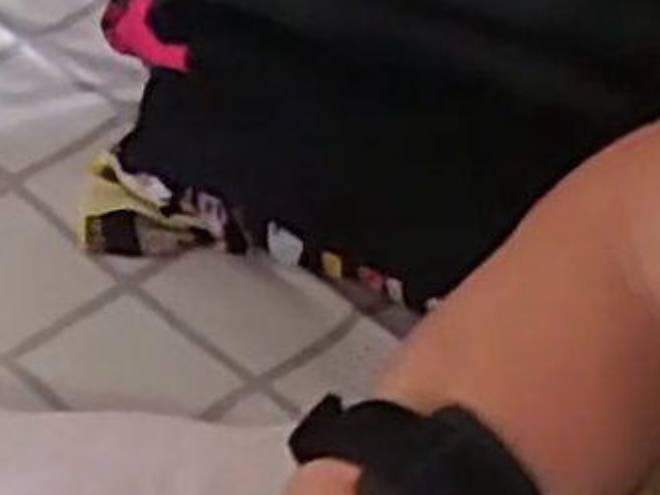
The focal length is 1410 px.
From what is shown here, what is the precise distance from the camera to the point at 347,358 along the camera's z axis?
0.559m

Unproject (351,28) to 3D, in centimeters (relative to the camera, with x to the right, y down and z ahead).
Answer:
(0.8, -8.2, 53.0)

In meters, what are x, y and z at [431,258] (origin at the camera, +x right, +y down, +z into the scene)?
(0.039, 0.004, 0.561)

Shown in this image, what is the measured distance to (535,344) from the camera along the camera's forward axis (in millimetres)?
362

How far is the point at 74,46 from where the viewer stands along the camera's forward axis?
643 millimetres

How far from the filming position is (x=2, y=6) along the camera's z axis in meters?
0.652

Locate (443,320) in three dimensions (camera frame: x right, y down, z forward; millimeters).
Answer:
(30, 19, 381)

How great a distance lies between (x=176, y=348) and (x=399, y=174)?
11.1 centimetres

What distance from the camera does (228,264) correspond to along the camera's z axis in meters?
0.590

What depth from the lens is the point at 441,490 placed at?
355mm

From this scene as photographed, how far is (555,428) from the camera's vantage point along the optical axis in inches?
14.34

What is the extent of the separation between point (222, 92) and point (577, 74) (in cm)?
13.7

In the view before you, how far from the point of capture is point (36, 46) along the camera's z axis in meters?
0.640

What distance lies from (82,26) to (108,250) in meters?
0.131

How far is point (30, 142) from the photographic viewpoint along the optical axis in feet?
1.990
